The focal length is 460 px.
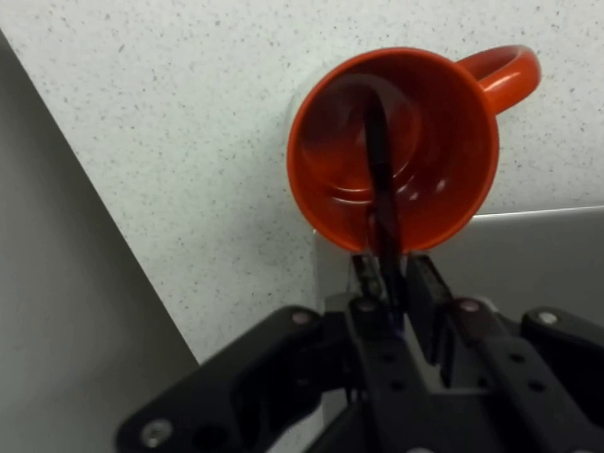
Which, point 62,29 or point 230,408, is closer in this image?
point 230,408

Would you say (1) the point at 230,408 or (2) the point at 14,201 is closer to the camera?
(1) the point at 230,408

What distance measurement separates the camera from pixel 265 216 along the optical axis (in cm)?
28.7

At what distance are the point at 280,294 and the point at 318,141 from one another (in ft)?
0.350

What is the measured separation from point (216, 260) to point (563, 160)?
224mm

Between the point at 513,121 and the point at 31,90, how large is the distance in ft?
1.217

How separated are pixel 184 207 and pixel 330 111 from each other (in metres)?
0.107

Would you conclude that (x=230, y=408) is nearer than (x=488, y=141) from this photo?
Yes

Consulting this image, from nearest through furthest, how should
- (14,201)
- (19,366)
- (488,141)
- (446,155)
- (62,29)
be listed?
(488,141)
(446,155)
(62,29)
(19,366)
(14,201)

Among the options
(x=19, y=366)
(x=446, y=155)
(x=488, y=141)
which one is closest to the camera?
(x=488, y=141)

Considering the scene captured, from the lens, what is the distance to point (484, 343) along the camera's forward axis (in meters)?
0.102

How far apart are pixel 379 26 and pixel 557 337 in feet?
0.653

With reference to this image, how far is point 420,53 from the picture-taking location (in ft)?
0.543

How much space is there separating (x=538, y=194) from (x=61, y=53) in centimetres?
29.1

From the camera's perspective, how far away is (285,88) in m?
0.263

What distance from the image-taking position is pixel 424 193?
22.6 cm

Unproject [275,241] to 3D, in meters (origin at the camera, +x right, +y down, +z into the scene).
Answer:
(-0.017, 0.010, 0.292)

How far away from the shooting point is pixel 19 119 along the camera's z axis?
35.6 cm

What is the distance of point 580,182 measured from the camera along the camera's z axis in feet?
0.938

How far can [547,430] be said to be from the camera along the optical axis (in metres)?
0.074

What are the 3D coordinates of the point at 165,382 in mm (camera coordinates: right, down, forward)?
(-116, 132, 390)

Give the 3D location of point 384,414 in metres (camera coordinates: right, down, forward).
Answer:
(0.014, 0.032, 0.079)

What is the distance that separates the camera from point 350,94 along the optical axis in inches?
9.54
